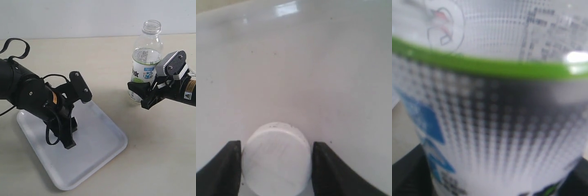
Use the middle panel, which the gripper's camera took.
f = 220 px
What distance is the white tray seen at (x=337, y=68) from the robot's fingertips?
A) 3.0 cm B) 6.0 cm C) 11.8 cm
B)
